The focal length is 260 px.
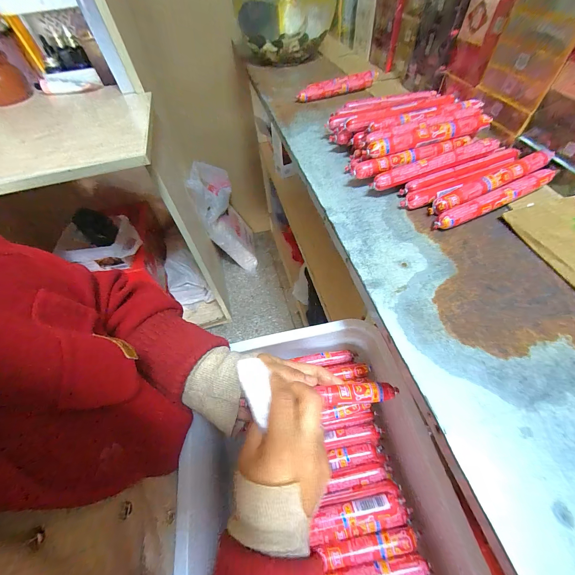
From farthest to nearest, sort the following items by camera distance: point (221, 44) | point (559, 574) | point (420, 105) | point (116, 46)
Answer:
point (221, 44), point (116, 46), point (420, 105), point (559, 574)

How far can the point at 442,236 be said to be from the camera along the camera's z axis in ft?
0.95

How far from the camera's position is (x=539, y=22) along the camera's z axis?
0.31 meters

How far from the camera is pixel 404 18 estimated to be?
0.54m

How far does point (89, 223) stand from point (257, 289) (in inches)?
27.31

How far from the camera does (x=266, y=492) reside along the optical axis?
0.629ft

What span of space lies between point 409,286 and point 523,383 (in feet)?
0.36

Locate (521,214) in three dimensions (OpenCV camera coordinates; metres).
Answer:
(0.260, -0.082, 0.292)

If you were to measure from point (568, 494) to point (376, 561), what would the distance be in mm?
193

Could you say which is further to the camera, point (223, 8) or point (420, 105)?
point (223, 8)

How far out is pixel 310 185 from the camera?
361mm

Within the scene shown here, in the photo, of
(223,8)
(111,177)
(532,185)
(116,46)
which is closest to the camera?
(532,185)

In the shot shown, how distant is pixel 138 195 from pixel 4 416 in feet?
3.70

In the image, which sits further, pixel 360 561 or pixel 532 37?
pixel 532 37

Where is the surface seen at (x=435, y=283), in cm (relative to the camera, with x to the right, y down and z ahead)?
(14.3, -0.4, 25.5)

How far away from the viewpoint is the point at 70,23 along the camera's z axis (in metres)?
0.62

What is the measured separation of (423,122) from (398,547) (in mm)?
482

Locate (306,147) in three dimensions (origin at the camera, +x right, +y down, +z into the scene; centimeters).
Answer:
(3.1, -22.5, 42.5)

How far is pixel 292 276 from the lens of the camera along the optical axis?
127.9cm

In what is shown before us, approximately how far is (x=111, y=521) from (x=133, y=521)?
0.03 meters

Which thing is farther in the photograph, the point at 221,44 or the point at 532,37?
the point at 221,44

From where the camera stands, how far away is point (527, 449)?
175 millimetres

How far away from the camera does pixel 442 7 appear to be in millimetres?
431
